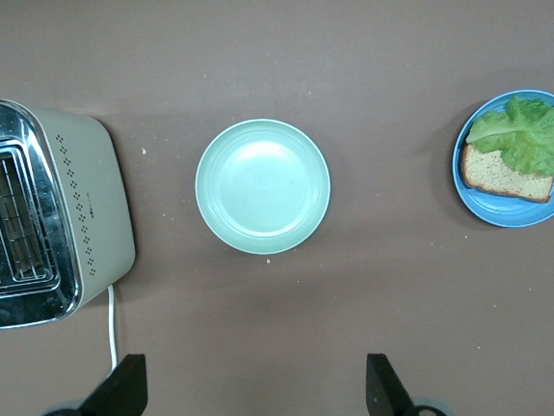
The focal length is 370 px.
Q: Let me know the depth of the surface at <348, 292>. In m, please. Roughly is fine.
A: 0.59 metres
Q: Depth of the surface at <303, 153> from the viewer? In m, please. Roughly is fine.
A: 0.55 metres
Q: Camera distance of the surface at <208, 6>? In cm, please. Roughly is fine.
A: 54 centimetres
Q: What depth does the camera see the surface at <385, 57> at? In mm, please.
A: 542 millimetres
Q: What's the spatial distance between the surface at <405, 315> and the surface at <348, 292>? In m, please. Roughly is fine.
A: 0.10 metres
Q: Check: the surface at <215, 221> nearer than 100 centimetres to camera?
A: Yes
